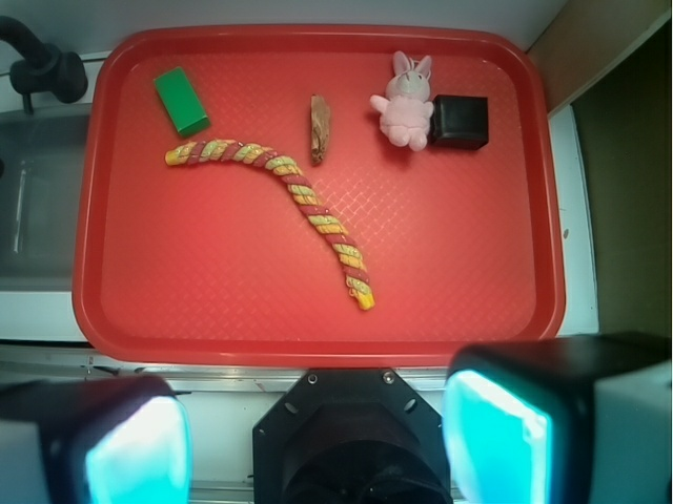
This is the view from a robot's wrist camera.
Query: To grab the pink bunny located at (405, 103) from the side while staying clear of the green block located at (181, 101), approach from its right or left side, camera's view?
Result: Right
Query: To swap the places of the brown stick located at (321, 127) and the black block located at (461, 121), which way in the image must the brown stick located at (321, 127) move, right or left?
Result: Right
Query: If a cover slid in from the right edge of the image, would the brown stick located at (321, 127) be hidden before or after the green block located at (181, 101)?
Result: Before
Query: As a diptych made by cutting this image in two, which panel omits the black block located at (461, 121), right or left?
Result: Left
